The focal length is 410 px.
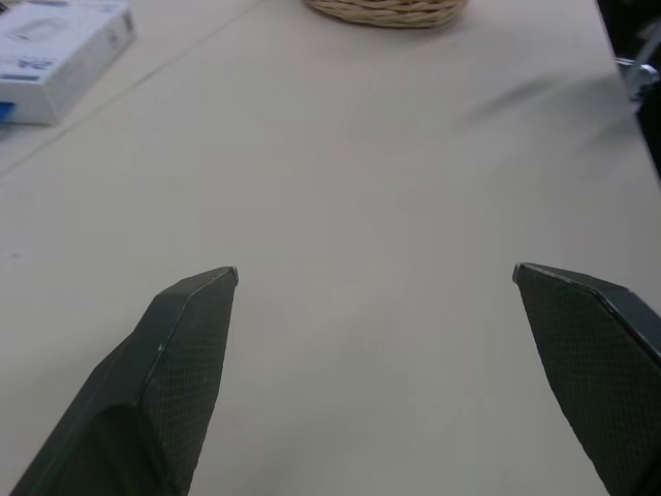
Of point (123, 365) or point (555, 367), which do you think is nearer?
point (123, 365)

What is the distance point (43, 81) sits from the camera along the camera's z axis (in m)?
0.274

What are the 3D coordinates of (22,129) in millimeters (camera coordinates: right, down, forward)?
(-212, -83, 278)

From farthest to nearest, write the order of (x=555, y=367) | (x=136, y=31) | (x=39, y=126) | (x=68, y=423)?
(x=136, y=31) → (x=39, y=126) → (x=555, y=367) → (x=68, y=423)

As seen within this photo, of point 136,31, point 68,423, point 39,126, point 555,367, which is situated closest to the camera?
point 68,423

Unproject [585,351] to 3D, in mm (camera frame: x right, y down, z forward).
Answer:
(47, 19, 74)

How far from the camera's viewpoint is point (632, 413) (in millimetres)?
62

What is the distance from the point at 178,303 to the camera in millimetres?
70

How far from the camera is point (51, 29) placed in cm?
32.3

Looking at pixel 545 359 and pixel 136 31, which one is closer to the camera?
pixel 545 359

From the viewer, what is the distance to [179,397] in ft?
0.214

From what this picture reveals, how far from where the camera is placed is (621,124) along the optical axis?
314 millimetres

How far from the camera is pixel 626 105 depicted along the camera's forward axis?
0.335 m

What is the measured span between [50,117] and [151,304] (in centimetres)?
28.3

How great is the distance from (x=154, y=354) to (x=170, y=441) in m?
0.014

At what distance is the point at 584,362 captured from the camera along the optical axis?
0.243 ft

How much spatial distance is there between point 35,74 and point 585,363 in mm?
352

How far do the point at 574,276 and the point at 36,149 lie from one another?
309 millimetres

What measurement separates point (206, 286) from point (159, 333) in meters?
0.017

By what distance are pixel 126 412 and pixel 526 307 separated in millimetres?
85

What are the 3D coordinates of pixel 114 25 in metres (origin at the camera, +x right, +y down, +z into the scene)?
(-0.187, -0.195, 0.349)

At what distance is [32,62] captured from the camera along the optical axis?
11.33 inches
